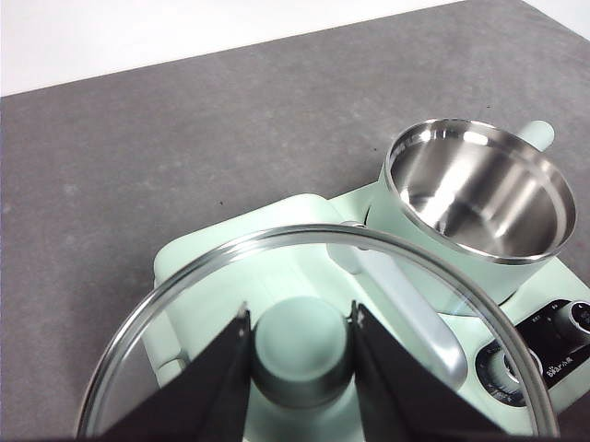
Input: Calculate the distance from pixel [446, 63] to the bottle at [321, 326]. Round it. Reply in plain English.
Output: I can't spot any bottle.
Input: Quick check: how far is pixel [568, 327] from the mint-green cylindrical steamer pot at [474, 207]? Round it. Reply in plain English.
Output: roughly 5 inches
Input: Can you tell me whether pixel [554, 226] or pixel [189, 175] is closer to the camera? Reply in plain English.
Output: Pretty sure it's pixel [554, 226].
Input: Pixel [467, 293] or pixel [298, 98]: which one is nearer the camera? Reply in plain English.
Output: The closer one is pixel [467, 293].
